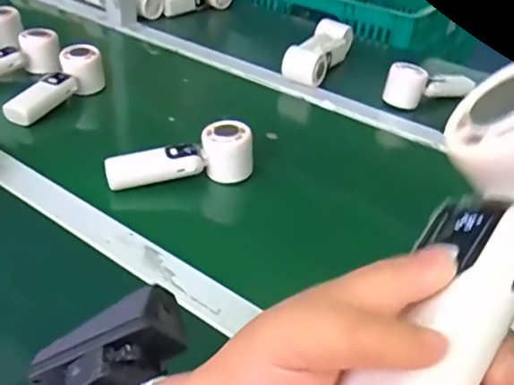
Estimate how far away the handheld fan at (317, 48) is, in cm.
92.0
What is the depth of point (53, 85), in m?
0.728
